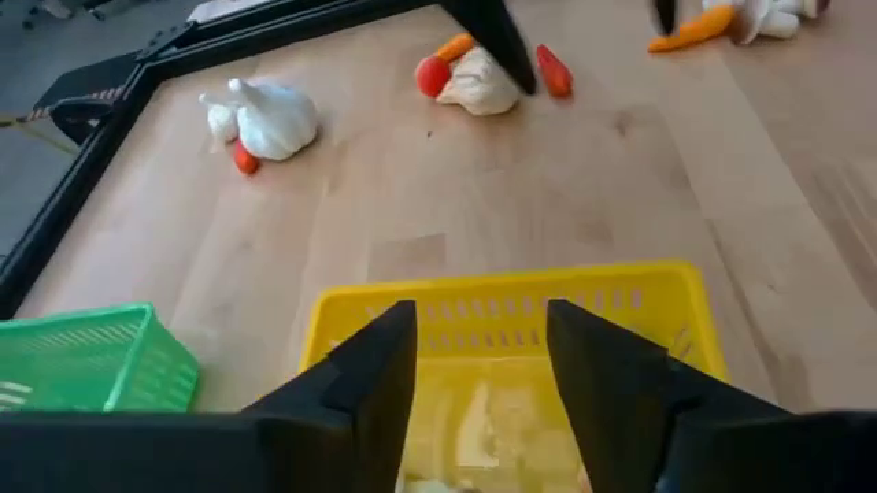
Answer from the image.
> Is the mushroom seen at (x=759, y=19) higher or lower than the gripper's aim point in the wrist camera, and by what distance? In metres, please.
up 0.098 metres
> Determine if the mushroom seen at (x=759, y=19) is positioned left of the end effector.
no
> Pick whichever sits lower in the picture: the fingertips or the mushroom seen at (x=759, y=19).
the fingertips
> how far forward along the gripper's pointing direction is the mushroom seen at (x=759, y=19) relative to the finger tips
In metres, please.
about 0.219 metres
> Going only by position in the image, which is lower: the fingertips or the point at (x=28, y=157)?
the fingertips
